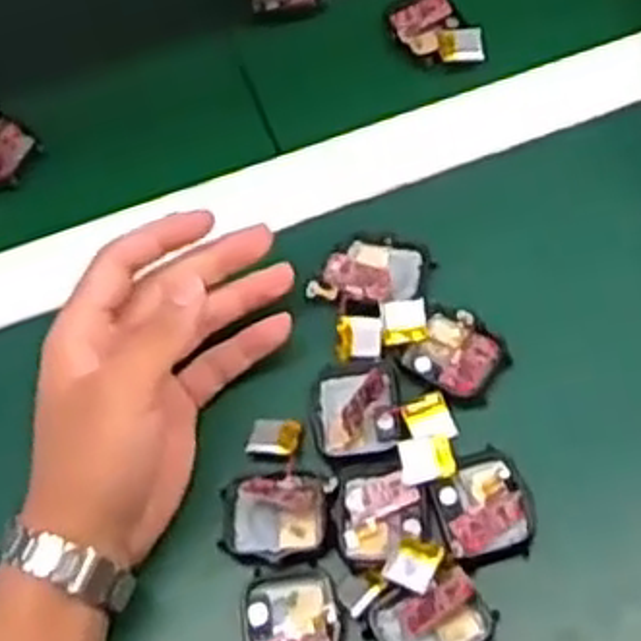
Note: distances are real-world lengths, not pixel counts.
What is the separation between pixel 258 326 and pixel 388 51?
180mm

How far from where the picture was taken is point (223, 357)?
522mm

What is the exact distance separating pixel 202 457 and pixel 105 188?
6.42 inches

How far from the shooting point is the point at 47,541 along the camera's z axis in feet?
1.481

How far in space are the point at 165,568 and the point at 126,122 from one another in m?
0.242

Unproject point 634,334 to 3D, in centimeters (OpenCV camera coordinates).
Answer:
(13.7, 0.6, 50.6)

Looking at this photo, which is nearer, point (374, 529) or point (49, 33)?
point (374, 529)

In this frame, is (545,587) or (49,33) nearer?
(545,587)

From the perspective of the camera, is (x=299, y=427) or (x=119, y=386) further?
(x=299, y=427)

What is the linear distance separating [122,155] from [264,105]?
7.7cm

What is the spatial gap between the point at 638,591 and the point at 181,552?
0.185m

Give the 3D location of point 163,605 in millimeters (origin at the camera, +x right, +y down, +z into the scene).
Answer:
(-62, 113, 479)

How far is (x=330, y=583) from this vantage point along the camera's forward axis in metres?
0.480

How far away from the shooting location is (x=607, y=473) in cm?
48.9

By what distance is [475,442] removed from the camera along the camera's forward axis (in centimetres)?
50.2

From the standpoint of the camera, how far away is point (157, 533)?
19.02 inches

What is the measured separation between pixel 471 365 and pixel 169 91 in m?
0.230

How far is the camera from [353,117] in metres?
0.602

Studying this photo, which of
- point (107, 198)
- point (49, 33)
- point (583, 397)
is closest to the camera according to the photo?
point (583, 397)

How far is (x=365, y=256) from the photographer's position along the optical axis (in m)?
0.546

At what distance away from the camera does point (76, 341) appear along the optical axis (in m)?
0.475

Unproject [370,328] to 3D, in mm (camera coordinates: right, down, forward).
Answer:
(23, 3, 525)

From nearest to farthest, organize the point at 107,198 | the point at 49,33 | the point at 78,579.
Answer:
the point at 78,579 → the point at 107,198 → the point at 49,33
